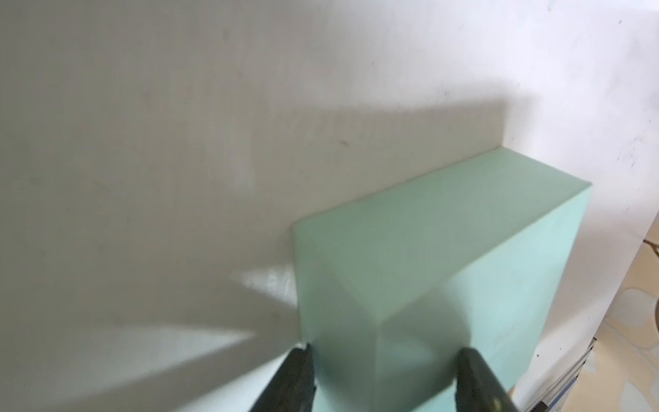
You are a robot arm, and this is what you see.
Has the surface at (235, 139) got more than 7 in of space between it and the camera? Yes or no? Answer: no
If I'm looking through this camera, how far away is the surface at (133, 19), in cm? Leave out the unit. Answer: 5.4
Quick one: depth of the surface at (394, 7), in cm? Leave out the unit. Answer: 7.2
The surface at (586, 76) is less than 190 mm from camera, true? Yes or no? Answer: yes
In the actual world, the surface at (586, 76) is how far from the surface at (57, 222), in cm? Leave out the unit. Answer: 18.6
